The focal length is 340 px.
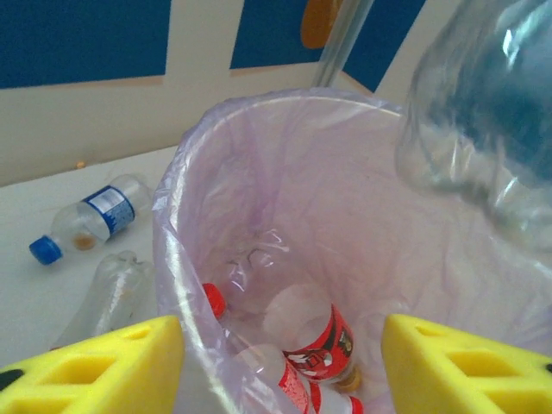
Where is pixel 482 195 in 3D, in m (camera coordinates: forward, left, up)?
(0.260, -0.159, 0.009)

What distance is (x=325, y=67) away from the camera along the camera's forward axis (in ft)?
2.522

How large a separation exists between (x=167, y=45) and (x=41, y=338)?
411 millimetres

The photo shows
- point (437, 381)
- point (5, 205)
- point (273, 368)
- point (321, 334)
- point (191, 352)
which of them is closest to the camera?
point (437, 381)

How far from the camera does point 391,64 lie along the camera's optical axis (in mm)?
688

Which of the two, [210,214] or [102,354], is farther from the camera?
[210,214]

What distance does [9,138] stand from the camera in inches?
17.21

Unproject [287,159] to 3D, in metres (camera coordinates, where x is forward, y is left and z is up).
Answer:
(0.266, -0.009, 0.037)

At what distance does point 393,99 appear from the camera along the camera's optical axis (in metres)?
0.705

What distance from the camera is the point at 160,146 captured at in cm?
62.4

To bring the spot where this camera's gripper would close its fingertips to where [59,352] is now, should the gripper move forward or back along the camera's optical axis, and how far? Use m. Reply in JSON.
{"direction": "back", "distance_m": 0.023}

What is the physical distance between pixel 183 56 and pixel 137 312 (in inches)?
14.97

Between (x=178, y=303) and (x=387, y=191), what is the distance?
239 mm

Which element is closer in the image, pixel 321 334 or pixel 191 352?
pixel 191 352

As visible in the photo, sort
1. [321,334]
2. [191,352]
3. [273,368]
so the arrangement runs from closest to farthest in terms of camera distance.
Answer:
[191,352]
[273,368]
[321,334]

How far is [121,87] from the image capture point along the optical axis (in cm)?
49.2

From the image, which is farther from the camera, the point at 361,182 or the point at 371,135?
the point at 361,182

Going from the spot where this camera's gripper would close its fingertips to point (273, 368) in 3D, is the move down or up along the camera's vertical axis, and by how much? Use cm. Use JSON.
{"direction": "down", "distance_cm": 8.7}

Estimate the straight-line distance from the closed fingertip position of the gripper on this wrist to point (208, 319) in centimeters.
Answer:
2.9

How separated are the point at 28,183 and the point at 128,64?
0.219m

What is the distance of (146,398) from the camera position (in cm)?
7.1

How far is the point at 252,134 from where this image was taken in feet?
0.708

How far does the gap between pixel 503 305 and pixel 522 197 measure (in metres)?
0.085

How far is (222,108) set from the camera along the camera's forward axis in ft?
0.626

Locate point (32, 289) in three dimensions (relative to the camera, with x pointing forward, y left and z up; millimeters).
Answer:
(378, 275, -93)

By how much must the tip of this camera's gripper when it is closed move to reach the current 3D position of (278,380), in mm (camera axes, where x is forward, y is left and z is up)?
(155, 0, -94)

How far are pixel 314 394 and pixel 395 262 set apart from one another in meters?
0.157
